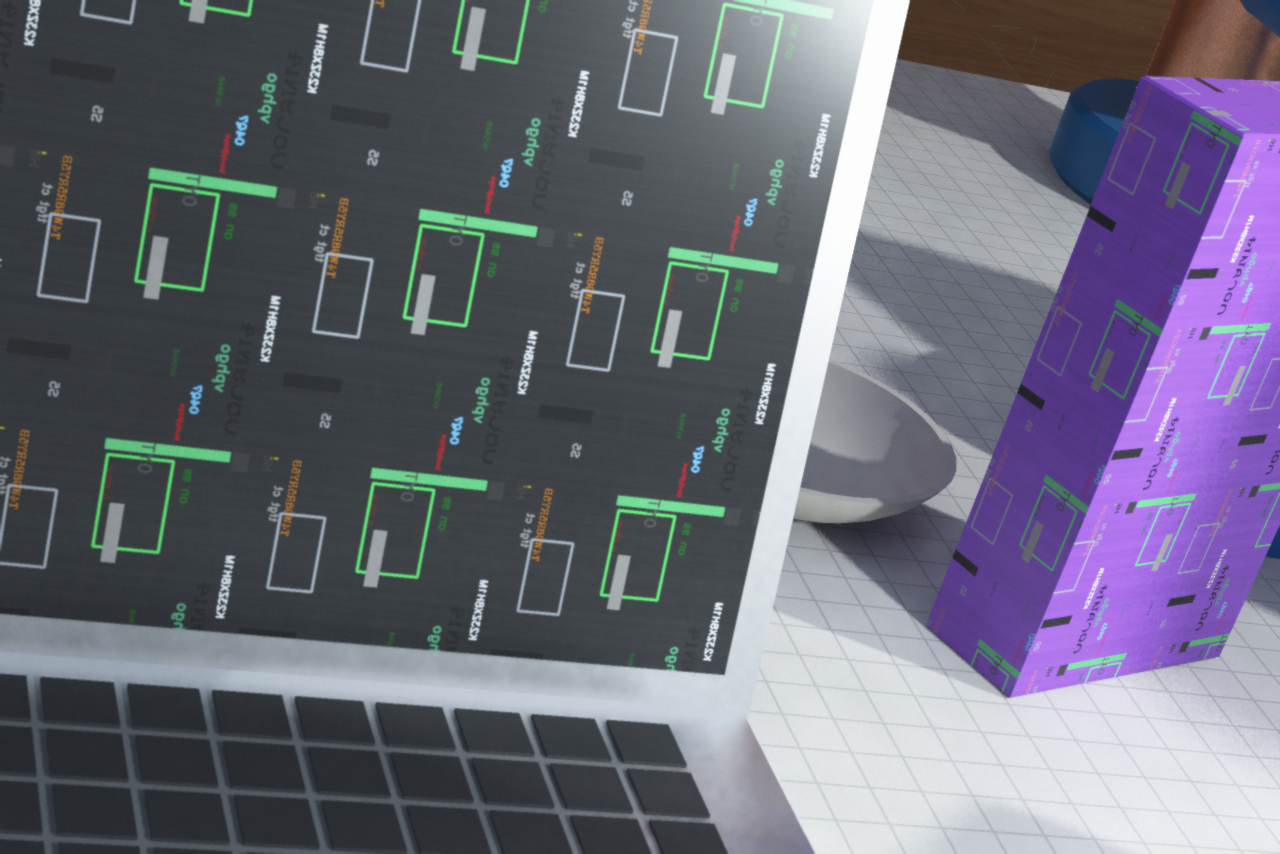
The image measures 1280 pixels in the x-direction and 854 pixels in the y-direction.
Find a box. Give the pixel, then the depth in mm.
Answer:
(1139, 413), 641 mm

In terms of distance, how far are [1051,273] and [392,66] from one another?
1.664ft

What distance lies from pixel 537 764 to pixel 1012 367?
1.245 feet

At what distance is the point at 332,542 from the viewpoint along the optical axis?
562 millimetres

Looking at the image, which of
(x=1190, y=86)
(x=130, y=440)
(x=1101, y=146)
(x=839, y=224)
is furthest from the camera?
(x=1101, y=146)

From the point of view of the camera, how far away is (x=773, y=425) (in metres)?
0.59

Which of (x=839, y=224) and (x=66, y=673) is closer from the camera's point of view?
(x=66, y=673)

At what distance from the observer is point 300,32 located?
52.9 cm

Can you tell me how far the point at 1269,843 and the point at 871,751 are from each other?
0.11m

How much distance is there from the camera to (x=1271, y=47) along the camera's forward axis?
1.05 m

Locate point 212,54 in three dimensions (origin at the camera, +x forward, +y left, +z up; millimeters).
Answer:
(524, 91, 79)

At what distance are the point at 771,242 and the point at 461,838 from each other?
15.6 centimetres

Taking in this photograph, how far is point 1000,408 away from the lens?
856mm

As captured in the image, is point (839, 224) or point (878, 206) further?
point (878, 206)

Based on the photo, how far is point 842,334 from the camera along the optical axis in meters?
0.88

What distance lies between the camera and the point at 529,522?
577 mm

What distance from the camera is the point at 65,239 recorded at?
524mm

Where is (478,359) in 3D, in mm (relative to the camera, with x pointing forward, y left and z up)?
(562, 37, 15)
